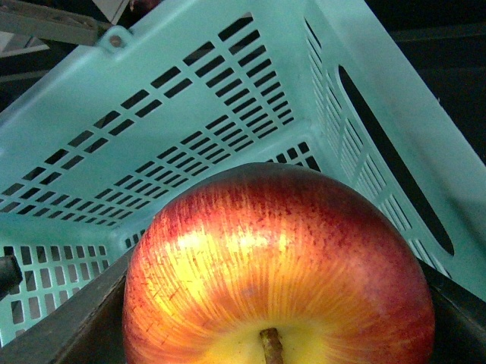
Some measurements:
[request] In a straight line, how far is the round red apple at (277, 281) from the fingertips?
A) 3.4 in B) 1.6 in C) 0.8 in D) 7.1 in
[reply] B
[request] Is the stubby brown stem at (269, 346) within a radius of 2 in around the gripper fingertips?
A) No B) Yes
[reply] B
